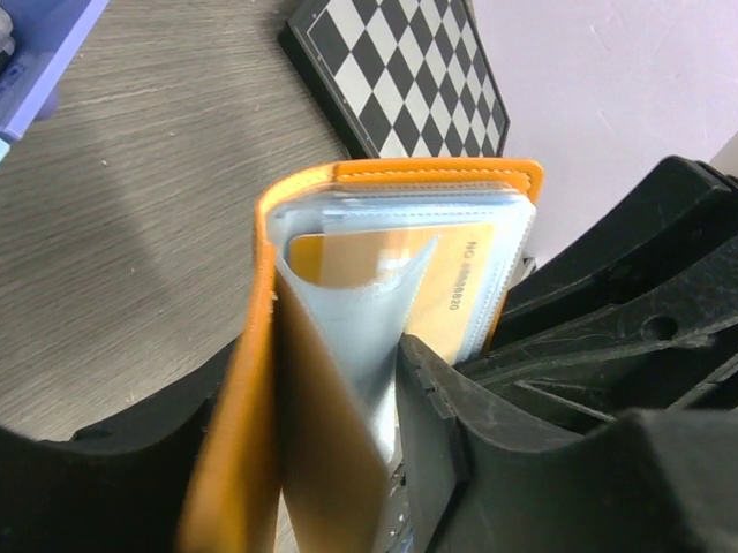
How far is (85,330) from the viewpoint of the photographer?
21.7 cm

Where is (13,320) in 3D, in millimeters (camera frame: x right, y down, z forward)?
(-145, 18, 193)

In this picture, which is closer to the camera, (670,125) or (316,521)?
(316,521)

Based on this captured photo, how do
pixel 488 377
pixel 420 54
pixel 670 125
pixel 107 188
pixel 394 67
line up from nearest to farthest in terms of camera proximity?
pixel 488 377, pixel 107 188, pixel 394 67, pixel 420 54, pixel 670 125

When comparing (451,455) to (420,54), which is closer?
(451,455)

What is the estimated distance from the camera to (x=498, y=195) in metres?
0.130

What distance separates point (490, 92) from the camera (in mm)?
630

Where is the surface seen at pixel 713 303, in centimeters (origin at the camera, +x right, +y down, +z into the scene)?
(9.9, 0.8, 14.9)

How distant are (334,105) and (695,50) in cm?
48.3

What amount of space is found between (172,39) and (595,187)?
1.985 ft

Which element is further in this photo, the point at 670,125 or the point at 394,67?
the point at 670,125

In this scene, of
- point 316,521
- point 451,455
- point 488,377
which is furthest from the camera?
point 488,377

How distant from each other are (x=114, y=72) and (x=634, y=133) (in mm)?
629

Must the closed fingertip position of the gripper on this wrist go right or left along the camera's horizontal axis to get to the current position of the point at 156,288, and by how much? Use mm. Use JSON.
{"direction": "left", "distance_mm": 97}

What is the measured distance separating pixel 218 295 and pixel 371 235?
185 millimetres

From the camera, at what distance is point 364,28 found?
0.395 metres

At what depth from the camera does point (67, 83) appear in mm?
216

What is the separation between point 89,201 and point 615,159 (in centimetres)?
65.3

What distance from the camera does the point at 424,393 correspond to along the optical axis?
0.094 m

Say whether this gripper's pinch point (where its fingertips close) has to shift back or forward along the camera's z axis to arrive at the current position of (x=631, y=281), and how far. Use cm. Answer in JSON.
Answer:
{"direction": "forward", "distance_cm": 3.0}

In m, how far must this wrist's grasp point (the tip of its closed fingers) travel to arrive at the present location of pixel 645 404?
0.112

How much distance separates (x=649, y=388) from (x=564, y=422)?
30 mm

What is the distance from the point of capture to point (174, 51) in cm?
26.7

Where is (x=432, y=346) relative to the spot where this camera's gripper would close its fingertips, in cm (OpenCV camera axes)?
(3.2, 0.2, 0.3)

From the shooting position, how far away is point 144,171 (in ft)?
0.811

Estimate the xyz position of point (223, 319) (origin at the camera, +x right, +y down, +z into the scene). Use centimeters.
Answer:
(-8.5, 2.5, 28.4)

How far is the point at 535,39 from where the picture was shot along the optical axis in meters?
0.661
